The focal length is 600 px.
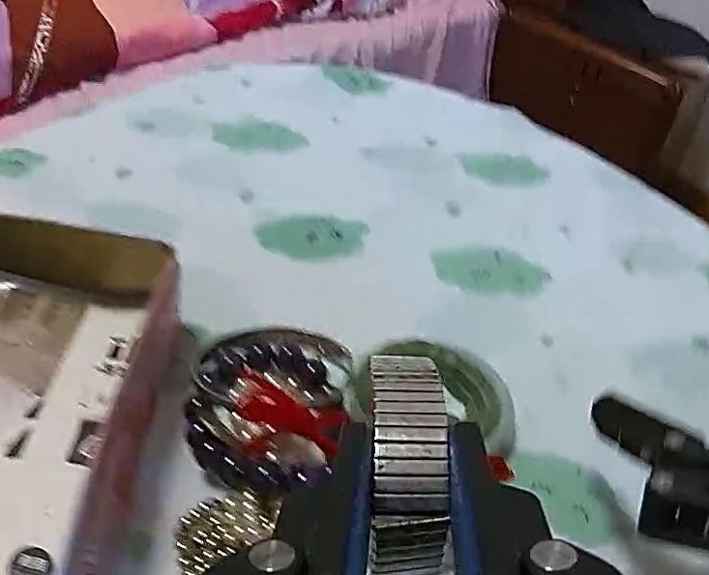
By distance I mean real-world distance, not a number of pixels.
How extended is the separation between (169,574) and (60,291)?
0.516 ft

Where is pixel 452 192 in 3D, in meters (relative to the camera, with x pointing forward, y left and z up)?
(0.389, -0.064, 0.063)

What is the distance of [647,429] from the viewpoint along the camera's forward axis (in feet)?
0.584

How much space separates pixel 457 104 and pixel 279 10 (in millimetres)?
710

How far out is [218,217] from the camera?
34.5 centimetres

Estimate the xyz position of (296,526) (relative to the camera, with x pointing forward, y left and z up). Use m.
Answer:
(0.088, 0.010, -0.037)

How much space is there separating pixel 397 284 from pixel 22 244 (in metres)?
0.197

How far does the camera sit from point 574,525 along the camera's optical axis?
0.214 metres

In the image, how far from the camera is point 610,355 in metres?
0.291

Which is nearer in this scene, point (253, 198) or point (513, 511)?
point (513, 511)

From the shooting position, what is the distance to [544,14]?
4.604 ft

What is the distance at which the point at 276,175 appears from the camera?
15.07 inches

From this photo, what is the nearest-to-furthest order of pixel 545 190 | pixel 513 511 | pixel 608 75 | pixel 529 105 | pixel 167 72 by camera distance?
1. pixel 513 511
2. pixel 545 190
3. pixel 167 72
4. pixel 608 75
5. pixel 529 105

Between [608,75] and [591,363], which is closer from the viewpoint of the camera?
[591,363]

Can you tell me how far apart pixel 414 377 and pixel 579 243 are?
0.908ft

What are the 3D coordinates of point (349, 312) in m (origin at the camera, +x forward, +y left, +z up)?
(0.300, 0.002, -0.013)

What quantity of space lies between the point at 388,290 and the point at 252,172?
0.440ft

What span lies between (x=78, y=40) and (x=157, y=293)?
2.384ft

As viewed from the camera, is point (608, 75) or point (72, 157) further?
point (608, 75)

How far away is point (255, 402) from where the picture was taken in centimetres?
22.4

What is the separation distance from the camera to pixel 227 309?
0.961ft

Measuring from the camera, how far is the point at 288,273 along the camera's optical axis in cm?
31.6

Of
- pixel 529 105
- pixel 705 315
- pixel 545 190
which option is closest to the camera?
pixel 705 315
